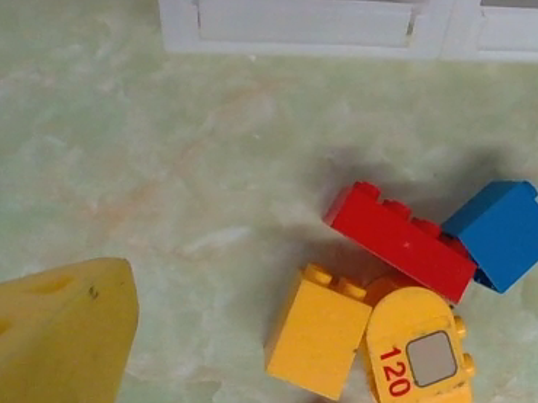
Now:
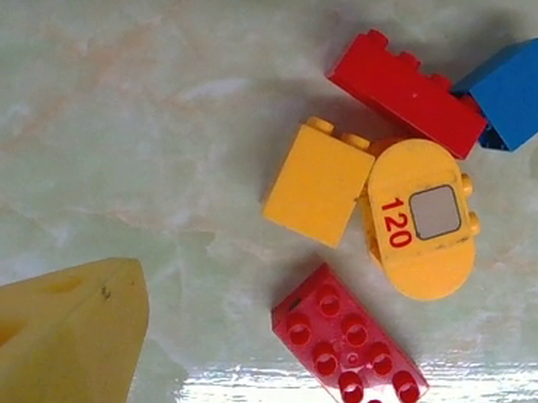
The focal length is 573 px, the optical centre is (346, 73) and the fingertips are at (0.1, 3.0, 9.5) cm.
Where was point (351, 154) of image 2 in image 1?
[348, 306]
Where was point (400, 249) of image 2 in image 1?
[400, 398]
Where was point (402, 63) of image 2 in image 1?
[393, 212]
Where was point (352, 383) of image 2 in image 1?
out of view
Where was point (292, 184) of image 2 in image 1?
[294, 338]
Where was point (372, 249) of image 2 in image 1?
[373, 392]
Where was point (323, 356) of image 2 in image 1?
out of view
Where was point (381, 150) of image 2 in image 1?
[377, 299]
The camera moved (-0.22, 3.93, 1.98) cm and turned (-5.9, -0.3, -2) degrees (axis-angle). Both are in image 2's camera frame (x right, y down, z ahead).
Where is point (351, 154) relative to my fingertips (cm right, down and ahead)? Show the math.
Same point in image 1: (348, 306)
Lens distortion: small
With the camera's turn undone = (348, 306) rotated by (5.9, 0.3, 2) degrees = (344, 240)
Disparity in y = 240 - 154 = 86 px
Pixels from centre = 240 - 73 = 167 px
Depth = (focal length * move down - pixels from centre * move ahead) / disparity = (573 * 3.93 - 167 * 1.98) / 86 = (2251.89 - 330.66) / 86 = 1921.23 / 86 = 22.3 cm
Right of the camera = (x - centre x) * depth / focal length = (351 - 346) * 22.3 / 573 = 0.2 cm
Down from the camera = (y - centre y) * depth / focal length = (154 - 73) * 22.3 / 573 = 3.2 cm
Offset = (right, down, depth) - fingertips = (0.2, 3.2, 22.3) - (0.1, 3.0, 9.5) = (0.1, 0.2, 12.8) cm
Between the fingers? no
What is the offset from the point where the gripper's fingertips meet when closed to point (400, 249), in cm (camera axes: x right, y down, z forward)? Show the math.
Same point in image 1: (400, 398)
Lens distortion: small
With the camera's turn undone = (400, 398) rotated by (5.9, 0.3, 2) degrees = (390, 326)
Disparity in y = 326 - 249 = 77 px
Pixels from centre = 326 - 73 = 253 px
Depth = (focal length * move down - pixels from centre * move ahead) / disparity = (573 * 3.93 - 253 * 1.98) / 77 = (2251.89 - 500.94) / 77 = 1750.95 / 77 = 22.7 cm
Right of the camera = (x - centre x) * depth / focal length = (400 - 346) * 22.7 / 573 = 2.1 cm
Down from the camera = (y - centre y) * depth / focal length = (249 - 73) * 22.7 / 573 = 7.0 cm
Offset = (right, down, depth) - fingertips = (2.1, 7.0, 22.7) - (0.1, 3.0, 9.5) = (2.0, 4.0, 13.2) cm
Between the fingers? no
